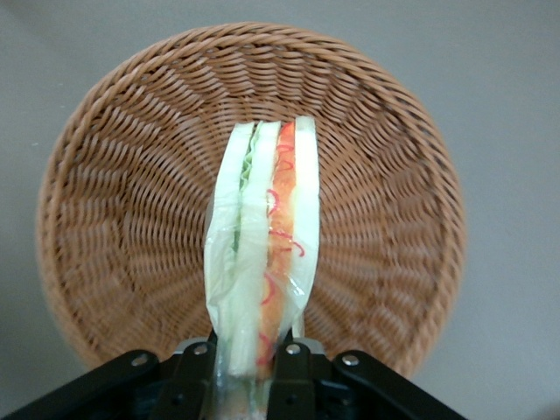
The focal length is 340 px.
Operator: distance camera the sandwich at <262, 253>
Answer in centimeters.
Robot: About 13.2 cm
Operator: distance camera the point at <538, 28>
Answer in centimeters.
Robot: About 27.5 cm
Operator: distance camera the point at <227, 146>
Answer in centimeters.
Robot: About 15.8 cm
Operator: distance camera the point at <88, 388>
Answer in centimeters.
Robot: About 9.7 cm
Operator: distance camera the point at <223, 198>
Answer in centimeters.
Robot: About 14.2 cm
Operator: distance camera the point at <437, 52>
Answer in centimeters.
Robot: About 27.5 cm
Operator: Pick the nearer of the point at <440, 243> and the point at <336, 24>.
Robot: The point at <440, 243>
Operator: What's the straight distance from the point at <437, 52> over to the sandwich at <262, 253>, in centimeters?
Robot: About 24.6 cm
